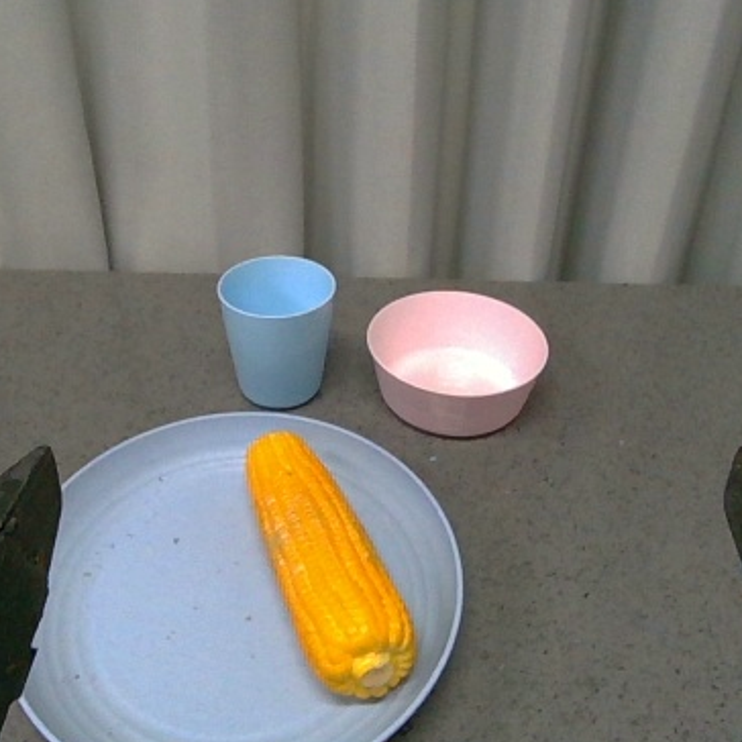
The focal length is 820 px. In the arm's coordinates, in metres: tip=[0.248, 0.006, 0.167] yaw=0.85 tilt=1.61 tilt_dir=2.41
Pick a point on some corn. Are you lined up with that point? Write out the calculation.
Corn: at (345, 606)
Going straight down, the gripper lands: below the picture
Error right in the picture ≈ 0.003 m
Error up in the picture ≈ 0.173 m
Picture right, in the arm's axes = (cos(yaw), sin(yaw)) = (cos(0.85), sin(0.85)) = (0.660, 0.751)
Picture up, in the arm's axes = (-sin(yaw), cos(yaw)) = (-0.751, 0.660)
Move = error right × picture right + error up × picture up = 0.003 × (0.660, 0.751) + 0.173 × (-0.751, 0.660) = (-0.128, 0.116) m
Target = tip + move = (0.248, 0.006) + (-0.128, 0.116) = (0.120, 0.122) m
Length of the move = √((-0.128)² + 0.116²) = 0.173 m
Lined up (within 0.02 m)? 0.173 ≥ 0.02, so no
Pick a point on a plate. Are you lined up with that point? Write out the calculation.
Plate: at (170, 661)
Going straight down, the gripper lands: below the picture
Error right in the picture ≈ -0.081 m
Error up in the picture ≈ 0.179 m
Picture right, in the arm's axes = (cos(yaw), sin(yaw)) = (cos(0.85), sin(0.85)) = (0.660, 0.751)
Picture up, in the arm's axes = (-sin(yaw), cos(yaw)) = (-0.751, 0.660)
Move = error right × picture right + error up × picture up = -0.081 × (0.660, 0.751) + 0.179 × (-0.751, 0.660) = (-0.188, 0.057) m
Target = tip + move = (0.248, 0.006) + (-0.188, 0.057) = (0.060, 0.063) m
Length of the move = √((-0.188)² + 0.057²) = 0.196 m
Lined up (within 0.02 m)? 0.196 ≥ 0.02, so no
